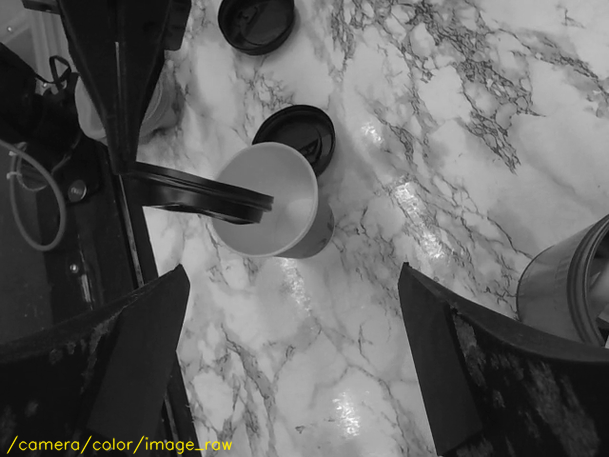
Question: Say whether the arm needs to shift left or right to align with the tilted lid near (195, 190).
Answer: left

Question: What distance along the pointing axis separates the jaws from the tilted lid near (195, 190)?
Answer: 5.9 cm

